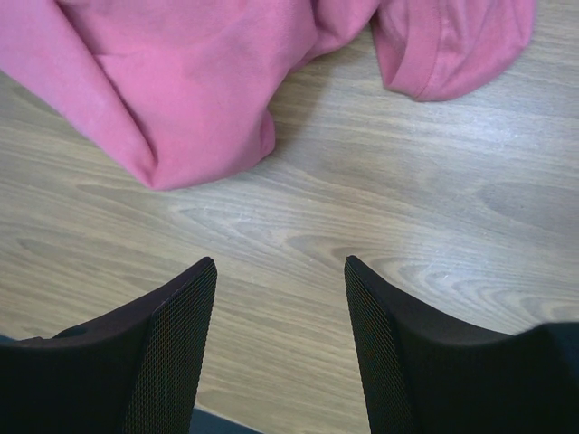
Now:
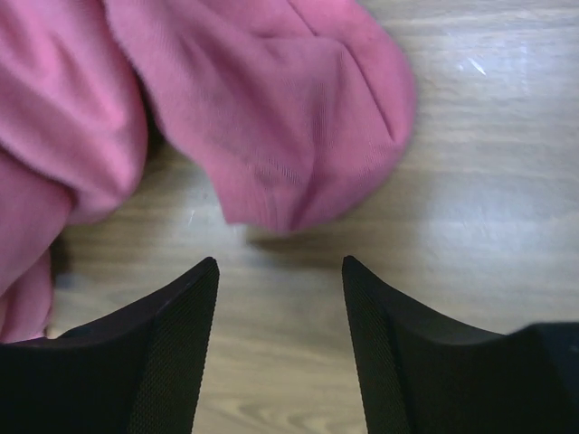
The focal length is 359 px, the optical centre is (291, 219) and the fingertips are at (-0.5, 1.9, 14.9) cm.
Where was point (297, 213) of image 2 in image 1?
[443, 84]
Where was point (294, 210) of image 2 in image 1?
[446, 80]
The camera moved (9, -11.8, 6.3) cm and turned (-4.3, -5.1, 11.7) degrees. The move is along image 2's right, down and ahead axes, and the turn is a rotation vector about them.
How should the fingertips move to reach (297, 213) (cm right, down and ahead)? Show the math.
In image 1: (443, 84)
Lens distortion: small
With the camera's turn undone = (443, 84) rotated by (4.3, 5.1, -11.7) degrees = (452, 12)
Parallax in y = 12 - 213 = -201 px
Pixels from centre = 12 - 219 = -207 px
Depth = (focal length * move down - pixels from centre * move ahead) / parallax = (359 * (-11.8) - (-207) * 6.3) / (-201) = (-4236.2 - (-1304.1)) / (-201) = -2932.1 / (-201) = 14.6 cm
Right of the camera = (x - centre x) * depth / focal length = (297 - 291) * 14.6 / 359 = 0.2 cm
Down from the camera = (y - centre y) * depth / focal length = (213 - 219) * 14.6 / 359 = -0.2 cm
Offset = (right, down, depth) - fingertips = (0.2, -0.2, 14.6) - (-0.5, 1.9, 14.9) = (0.7, -2.1, -0.3) cm
Is that point where the fingertips would close? maybe
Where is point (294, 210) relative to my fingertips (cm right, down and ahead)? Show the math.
In image 1: (446, 80)
Lens distortion: small
With the camera's turn undone = (446, 80) rotated by (4.3, 5.1, -11.7) degrees = (455, 7)
Parallax in y = 7 - 210 = -203 px
Pixels from centre = 7 - 219 = -212 px
Depth = (focal length * move down - pixels from centre * move ahead) / parallax = (359 * (-11.8) - (-212) * 6.3) / (-203) = (-4236.2 - (-1335.6)) / (-203) = -2900.6 / (-203) = 14.3 cm
Right of the camera = (x - centre x) * depth / focal length = (294 - 291) * 14.3 / 359 = 0.1 cm
Down from the camera = (y - centre y) * depth / focal length = (210 - 219) * 14.3 / 359 = -0.4 cm
Offset = (right, down, depth) - fingertips = (0.1, -0.4, 14.3) - (-0.5, 1.9, 14.9) = (0.6, -2.3, -0.6) cm
Is that point where the fingertips would close? no
